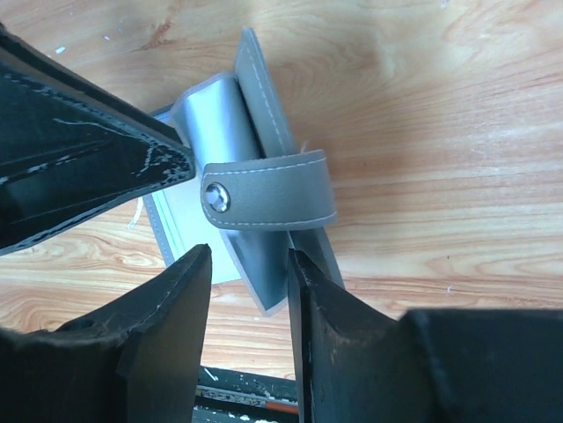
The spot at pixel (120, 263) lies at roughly 25.2 cm from the camera.
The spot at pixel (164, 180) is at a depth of 14.9 cm.
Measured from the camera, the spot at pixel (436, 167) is 16.8 cm away.
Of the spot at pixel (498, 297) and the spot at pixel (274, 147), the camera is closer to the spot at pixel (274, 147).
